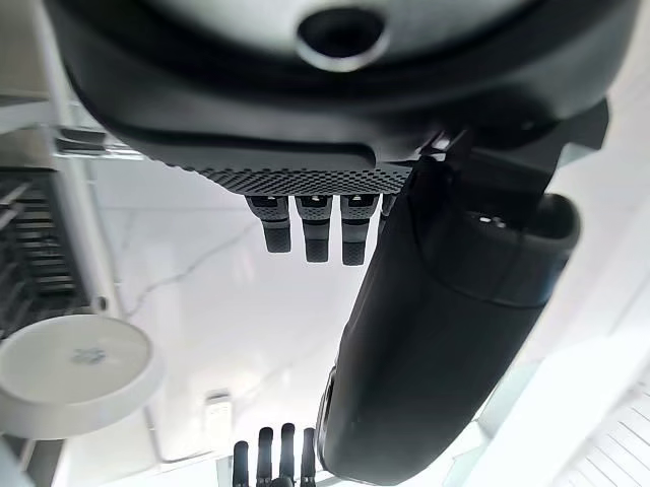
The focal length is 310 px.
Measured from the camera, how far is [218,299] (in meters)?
0.767

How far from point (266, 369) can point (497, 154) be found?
102.4 centimetres

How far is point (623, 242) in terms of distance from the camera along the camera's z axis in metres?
1.190

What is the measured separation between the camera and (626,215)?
1123 millimetres

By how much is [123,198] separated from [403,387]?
66.2cm

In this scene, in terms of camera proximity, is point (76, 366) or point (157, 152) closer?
point (157, 152)

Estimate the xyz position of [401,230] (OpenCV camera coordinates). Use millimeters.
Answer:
(14, -5, 68)

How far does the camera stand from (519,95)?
4.9 cm

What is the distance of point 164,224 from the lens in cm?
62.7

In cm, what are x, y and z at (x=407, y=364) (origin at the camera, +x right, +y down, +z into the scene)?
(1.6, 2.6, 7.4)

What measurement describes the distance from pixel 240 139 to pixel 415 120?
3.4 cm

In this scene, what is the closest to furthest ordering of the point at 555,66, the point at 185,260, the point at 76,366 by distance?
the point at 555,66 < the point at 76,366 < the point at 185,260

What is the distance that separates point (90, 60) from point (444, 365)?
0.290 ft

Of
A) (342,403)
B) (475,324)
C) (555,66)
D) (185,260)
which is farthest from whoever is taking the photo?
(185,260)

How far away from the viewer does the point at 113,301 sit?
0.625 metres

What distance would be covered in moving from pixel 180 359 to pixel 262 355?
225mm

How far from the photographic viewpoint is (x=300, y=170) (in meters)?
0.076

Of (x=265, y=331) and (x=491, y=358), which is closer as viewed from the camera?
(x=491, y=358)

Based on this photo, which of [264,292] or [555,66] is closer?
[555,66]

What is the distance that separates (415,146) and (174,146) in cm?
4.9

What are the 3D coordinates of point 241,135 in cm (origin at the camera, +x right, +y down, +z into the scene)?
(-1.9, -2.3, 6.0)

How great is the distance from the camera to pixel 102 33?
0.147 feet

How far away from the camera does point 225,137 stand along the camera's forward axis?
60 mm
